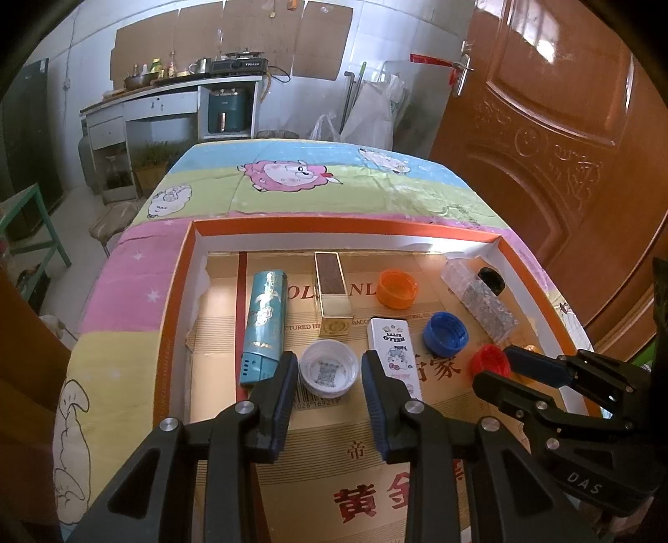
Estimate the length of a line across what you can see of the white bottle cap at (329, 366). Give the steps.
Real size ≈ 3.1 cm
Edge pixels: (329, 339), (329, 399)
Apparent size = 399 - 339 = 60 px
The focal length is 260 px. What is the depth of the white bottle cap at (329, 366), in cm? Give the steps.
Distance = focal length × real size / apparent size = 260 × 3.1 / 60 = 13.4 cm
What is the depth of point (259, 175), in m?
0.292
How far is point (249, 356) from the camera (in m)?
0.122
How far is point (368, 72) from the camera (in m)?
1.342
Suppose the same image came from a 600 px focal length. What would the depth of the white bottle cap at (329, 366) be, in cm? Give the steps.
Distance = focal length × real size / apparent size = 600 × 3.1 / 60 = 31.0 cm
